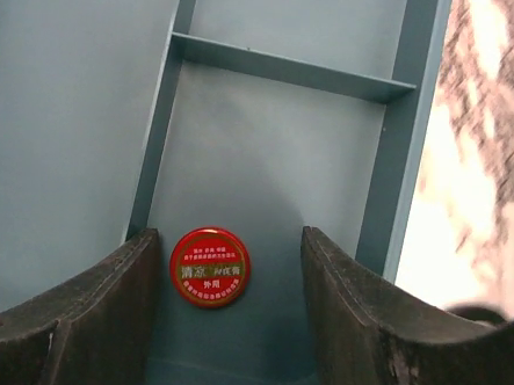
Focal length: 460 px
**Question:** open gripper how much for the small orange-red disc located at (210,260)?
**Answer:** 1.0 in

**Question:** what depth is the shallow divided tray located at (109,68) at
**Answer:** 6.1 in

